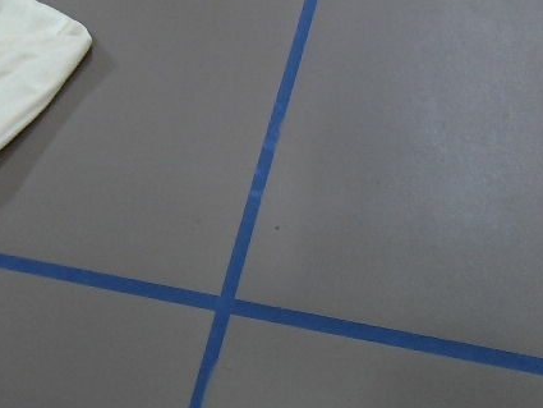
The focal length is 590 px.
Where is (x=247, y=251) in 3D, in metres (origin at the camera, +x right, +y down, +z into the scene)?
(-0.016, 0.031, 0.388)

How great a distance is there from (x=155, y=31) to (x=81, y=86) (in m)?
0.070

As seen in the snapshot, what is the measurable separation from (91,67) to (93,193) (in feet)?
0.353

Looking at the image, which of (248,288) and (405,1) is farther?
(405,1)

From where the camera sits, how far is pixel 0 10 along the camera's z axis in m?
0.508

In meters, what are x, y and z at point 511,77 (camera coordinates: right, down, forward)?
(0.167, -0.089, 0.406)

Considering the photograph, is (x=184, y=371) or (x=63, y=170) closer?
(x=184, y=371)

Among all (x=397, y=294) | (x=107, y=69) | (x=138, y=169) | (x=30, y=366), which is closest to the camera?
(x=397, y=294)

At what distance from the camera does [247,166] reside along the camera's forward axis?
414 mm

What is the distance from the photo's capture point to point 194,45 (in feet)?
1.518

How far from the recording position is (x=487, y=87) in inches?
15.99

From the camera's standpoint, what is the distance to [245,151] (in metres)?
0.418

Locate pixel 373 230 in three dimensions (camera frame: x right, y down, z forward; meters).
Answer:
(0.066, 0.017, 0.378)

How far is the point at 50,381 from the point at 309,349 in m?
0.164

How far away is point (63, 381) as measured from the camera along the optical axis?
1.230 feet

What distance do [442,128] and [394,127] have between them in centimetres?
3.3

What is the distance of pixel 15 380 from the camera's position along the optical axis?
0.381m

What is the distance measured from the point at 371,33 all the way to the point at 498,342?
9.42 inches

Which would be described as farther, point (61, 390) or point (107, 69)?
point (107, 69)

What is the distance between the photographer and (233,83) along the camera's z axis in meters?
0.443

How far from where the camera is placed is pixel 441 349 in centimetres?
34.1

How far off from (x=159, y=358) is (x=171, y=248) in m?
0.073

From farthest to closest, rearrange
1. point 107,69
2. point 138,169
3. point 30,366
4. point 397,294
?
point 107,69, point 138,169, point 30,366, point 397,294
